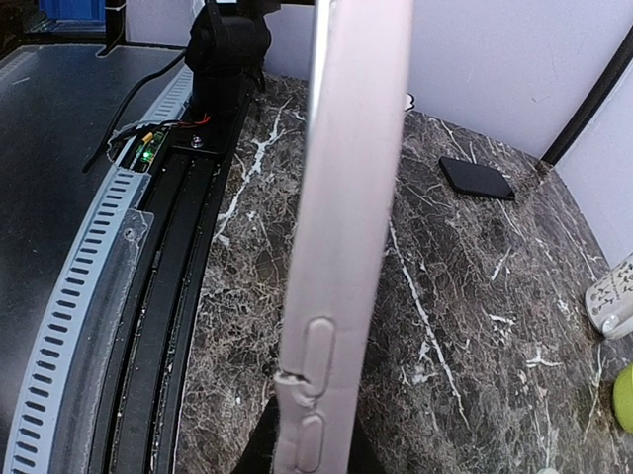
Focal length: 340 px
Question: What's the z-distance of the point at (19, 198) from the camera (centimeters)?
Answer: Roughly 26.4 centimeters.

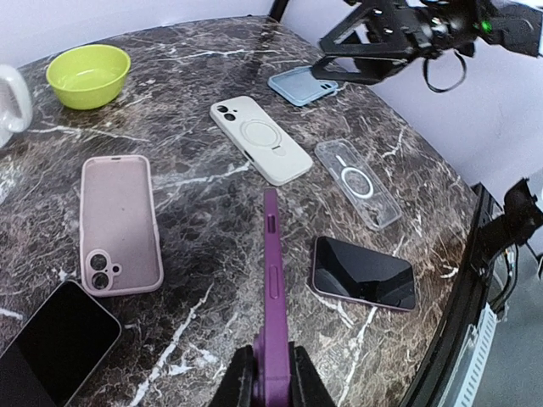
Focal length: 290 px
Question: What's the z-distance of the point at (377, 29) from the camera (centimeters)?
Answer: Roughly 21.4 centimeters.

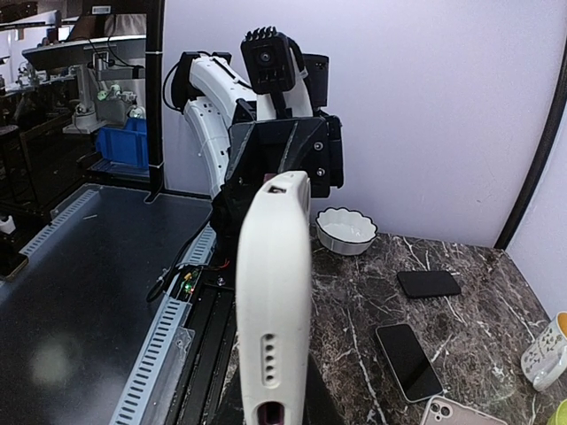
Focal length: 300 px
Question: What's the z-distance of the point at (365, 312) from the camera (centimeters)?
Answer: Roughly 49.5 centimeters.

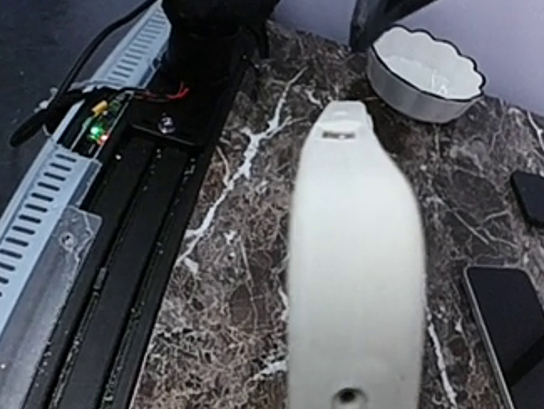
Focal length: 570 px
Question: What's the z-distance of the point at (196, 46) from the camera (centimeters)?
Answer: Roughly 48.4 centimeters.

